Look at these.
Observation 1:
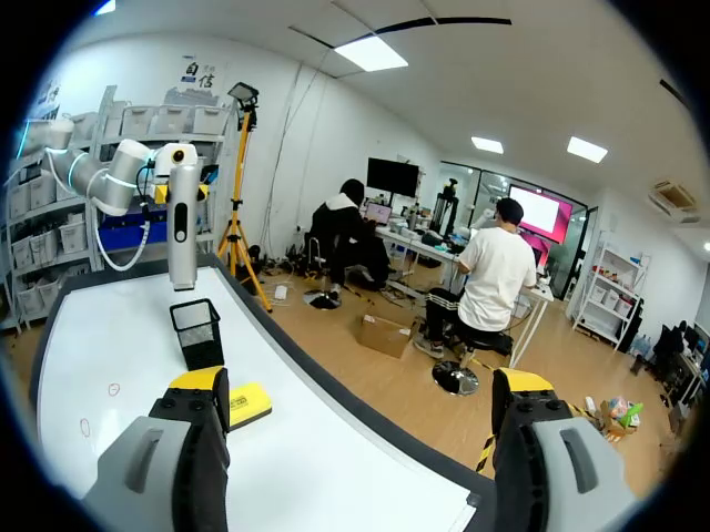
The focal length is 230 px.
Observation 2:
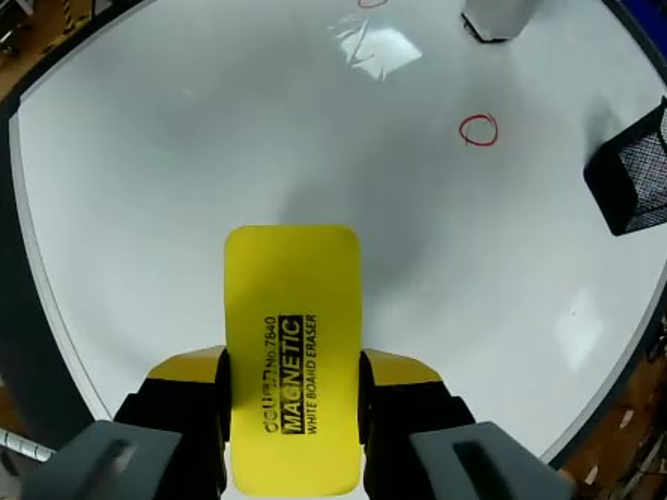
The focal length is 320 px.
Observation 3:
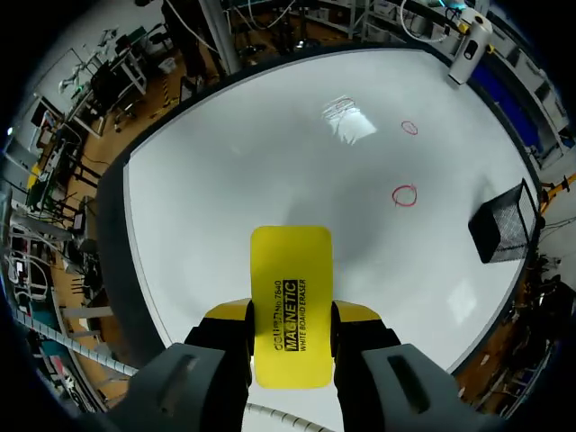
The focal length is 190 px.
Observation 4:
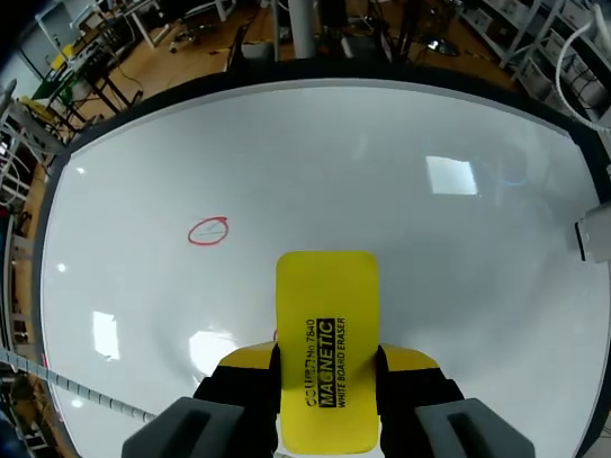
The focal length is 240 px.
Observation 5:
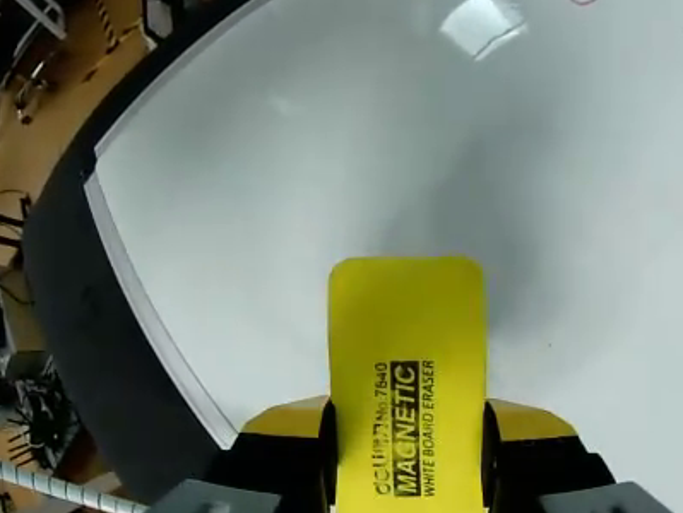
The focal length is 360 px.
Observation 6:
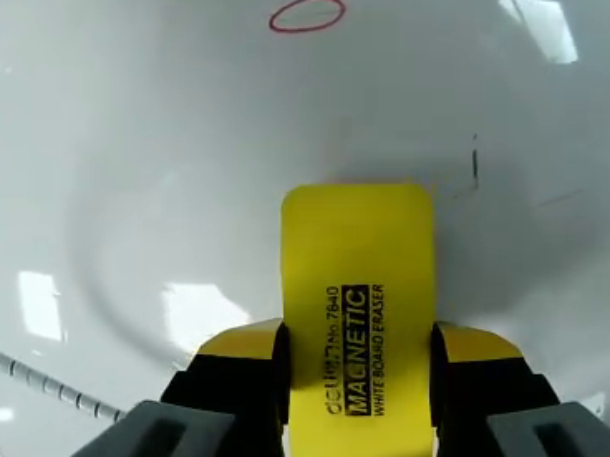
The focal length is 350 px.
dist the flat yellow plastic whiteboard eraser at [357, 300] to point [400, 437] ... 0.05 m
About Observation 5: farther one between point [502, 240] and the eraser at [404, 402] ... Point [502, 240]
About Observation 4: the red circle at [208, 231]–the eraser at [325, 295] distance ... 0.12 m
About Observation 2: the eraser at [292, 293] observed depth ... 0.10 m
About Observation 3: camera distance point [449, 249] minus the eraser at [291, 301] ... 0.08 m
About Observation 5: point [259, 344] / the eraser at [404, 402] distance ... 0.11 m
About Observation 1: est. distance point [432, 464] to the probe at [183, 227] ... 0.48 m
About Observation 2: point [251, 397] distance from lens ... 0.09 m
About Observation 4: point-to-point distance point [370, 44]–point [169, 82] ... 1.60 m
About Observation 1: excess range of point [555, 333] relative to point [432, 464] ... 2.16 m
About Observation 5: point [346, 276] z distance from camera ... 0.10 m
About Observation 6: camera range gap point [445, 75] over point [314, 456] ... 0.04 m
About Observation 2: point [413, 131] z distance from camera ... 0.21 m
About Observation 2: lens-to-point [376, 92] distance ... 0.21 m
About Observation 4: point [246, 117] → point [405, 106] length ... 0.15 m
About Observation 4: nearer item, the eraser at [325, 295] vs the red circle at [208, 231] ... The eraser
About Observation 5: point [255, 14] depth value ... 0.22 m
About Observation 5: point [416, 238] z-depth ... 0.17 m
